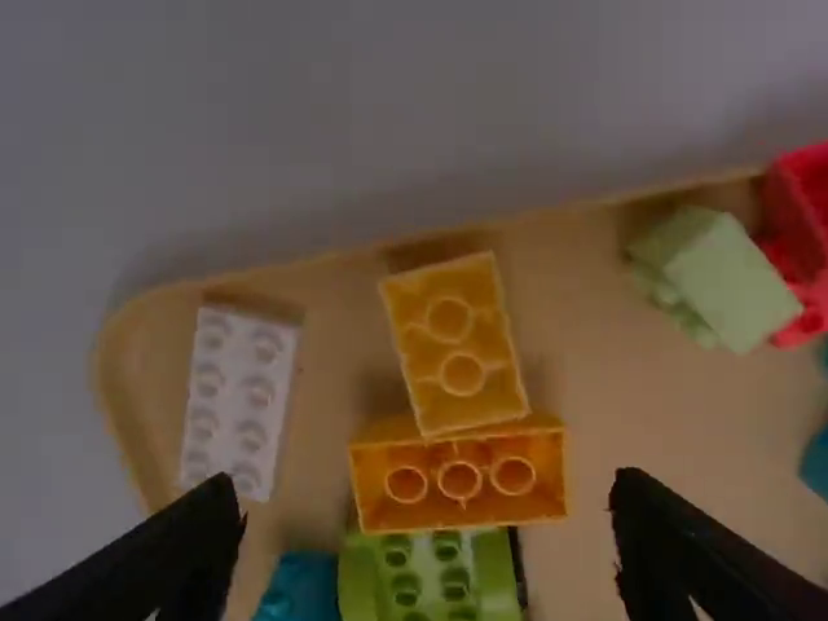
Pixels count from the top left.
Left or right: which way must the jaws travel to line up with the tray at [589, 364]? -> Right, that's it.
distance camera the tray -> Its depth is about 0.166 m.
TCP to the yellow block, side/vertical/depth components? -> 0.008 m to the right, 0.002 m up and 0.053 m forward, relative to the hand.
